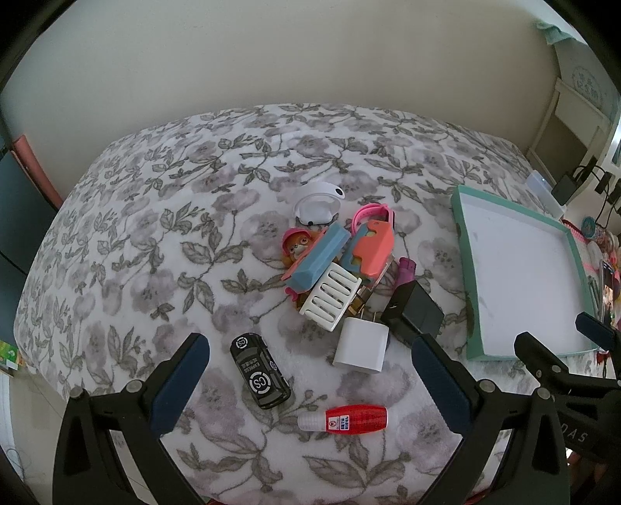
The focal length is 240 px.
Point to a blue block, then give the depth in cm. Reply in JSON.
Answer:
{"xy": [320, 258], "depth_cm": 19.4}

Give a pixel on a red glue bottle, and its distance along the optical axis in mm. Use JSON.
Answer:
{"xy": [346, 418], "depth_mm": 168}

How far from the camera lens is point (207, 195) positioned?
0.328m

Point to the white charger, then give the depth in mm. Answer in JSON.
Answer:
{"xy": [363, 344], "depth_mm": 193}

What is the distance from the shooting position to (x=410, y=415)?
0.179 m

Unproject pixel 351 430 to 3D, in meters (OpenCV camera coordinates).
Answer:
(0.036, 0.138, 0.165)

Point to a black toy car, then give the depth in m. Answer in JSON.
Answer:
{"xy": [260, 371], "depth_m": 0.185}

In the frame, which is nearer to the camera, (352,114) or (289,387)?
(289,387)

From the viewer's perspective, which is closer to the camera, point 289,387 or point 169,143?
point 289,387

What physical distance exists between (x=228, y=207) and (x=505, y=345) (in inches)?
15.76

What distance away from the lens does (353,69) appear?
40.4 centimetres

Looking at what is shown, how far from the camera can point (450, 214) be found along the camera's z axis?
0.953 feet

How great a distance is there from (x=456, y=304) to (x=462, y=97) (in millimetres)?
544

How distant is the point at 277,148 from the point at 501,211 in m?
0.391

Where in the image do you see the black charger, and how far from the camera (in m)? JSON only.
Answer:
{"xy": [417, 315], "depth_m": 0.188}

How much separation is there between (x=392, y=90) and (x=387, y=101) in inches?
1.33

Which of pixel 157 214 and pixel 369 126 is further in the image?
pixel 369 126

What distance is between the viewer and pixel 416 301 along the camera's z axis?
7.56 inches

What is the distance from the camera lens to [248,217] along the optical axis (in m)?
0.300

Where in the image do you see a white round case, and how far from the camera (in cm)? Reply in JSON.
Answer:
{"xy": [316, 202], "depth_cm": 26.6}

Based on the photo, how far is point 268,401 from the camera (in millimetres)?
177

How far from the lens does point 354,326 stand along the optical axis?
0.202 m

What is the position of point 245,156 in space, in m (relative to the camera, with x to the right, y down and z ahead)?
(-0.110, -0.191, 0.370)
